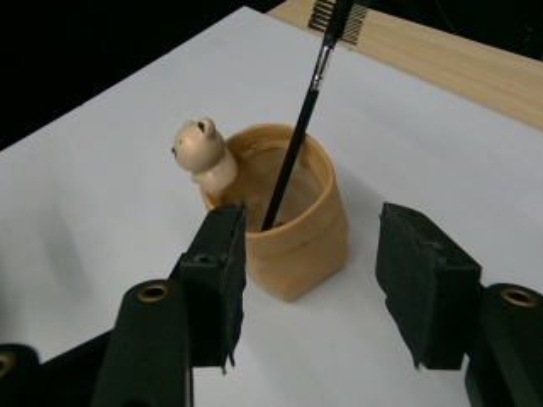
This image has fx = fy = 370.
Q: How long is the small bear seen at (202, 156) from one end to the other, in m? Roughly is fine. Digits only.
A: 0.04
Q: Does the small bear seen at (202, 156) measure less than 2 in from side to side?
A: Yes
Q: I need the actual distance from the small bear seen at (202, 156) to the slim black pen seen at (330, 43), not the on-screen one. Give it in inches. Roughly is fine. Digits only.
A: 3
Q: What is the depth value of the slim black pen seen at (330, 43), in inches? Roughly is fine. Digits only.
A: 7
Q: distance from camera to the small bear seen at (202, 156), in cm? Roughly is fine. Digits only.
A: 18
